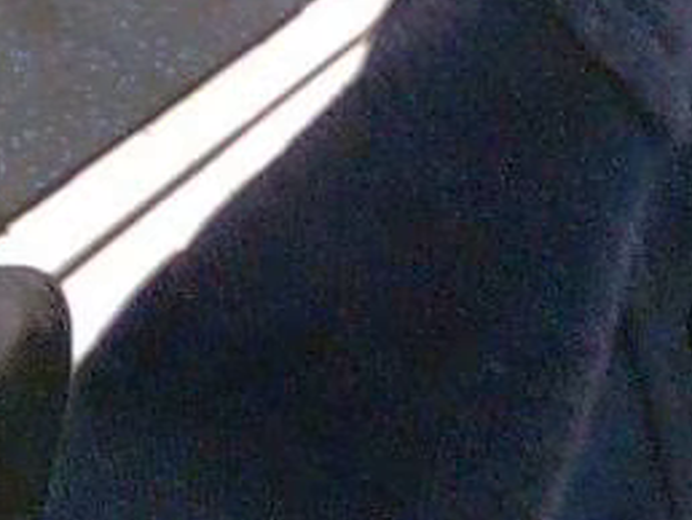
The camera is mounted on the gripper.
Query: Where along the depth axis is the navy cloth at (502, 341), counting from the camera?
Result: Depth: 10.1 centimeters.
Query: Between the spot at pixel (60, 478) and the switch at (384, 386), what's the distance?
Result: This photo doesn't show any switch.
